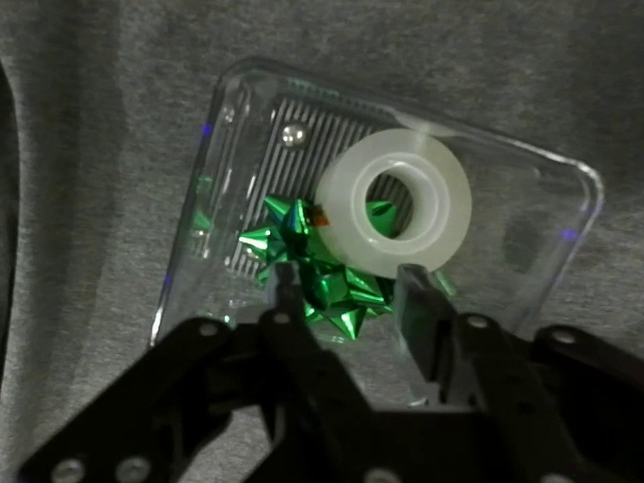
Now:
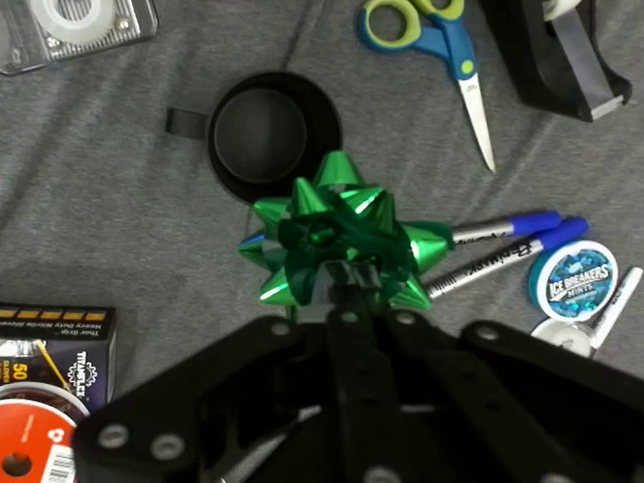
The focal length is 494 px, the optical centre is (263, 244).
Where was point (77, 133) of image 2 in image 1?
hidden
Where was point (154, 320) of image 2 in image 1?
out of view
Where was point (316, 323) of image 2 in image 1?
on the gripper
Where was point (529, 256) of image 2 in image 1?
out of view
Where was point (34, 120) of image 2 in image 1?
hidden
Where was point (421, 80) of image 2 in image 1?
out of view
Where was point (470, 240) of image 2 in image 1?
out of view
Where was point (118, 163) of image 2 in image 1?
hidden
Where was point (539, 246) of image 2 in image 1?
out of view
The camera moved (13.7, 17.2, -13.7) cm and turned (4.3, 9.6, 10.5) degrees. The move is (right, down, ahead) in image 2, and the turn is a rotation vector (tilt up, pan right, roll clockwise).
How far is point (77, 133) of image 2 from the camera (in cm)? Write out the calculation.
Match in image 1: hidden, so can't triangulate
Depth by eye ≈ 37.8 cm
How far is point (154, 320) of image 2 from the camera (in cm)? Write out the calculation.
Match in image 1: out of view, so can't triangulate
Depth by eye ≈ 43.0 cm
